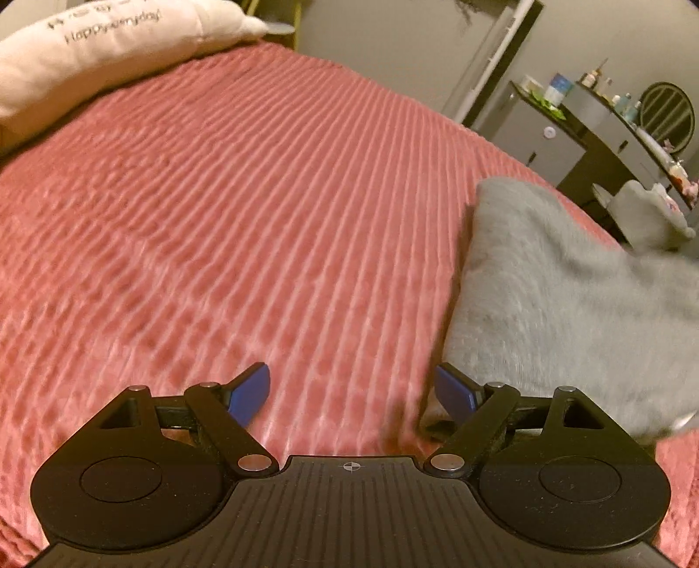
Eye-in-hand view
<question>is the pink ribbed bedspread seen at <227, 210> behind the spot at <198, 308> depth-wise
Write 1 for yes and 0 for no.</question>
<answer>1</answer>
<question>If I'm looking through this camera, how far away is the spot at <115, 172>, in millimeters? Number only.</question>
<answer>184</answer>
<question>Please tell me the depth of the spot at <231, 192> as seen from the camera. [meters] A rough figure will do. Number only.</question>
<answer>0.21</answer>
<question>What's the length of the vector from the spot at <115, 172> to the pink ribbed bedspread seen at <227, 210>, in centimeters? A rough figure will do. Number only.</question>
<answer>10</answer>
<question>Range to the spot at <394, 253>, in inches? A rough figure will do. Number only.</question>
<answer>9</answer>
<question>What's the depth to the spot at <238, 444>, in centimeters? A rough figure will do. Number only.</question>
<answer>7</answer>
